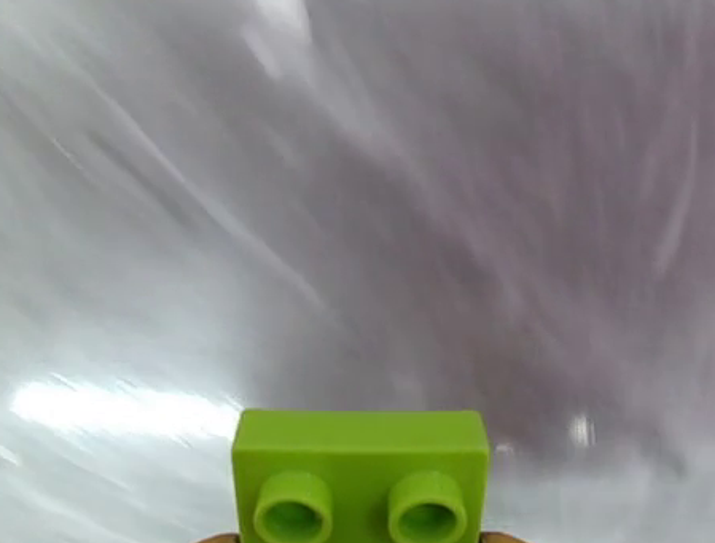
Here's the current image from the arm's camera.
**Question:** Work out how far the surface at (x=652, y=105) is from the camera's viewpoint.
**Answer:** 11.2 cm

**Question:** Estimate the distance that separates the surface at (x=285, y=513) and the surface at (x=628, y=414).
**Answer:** 7.9 cm

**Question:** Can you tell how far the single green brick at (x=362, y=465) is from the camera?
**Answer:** 7.8 cm

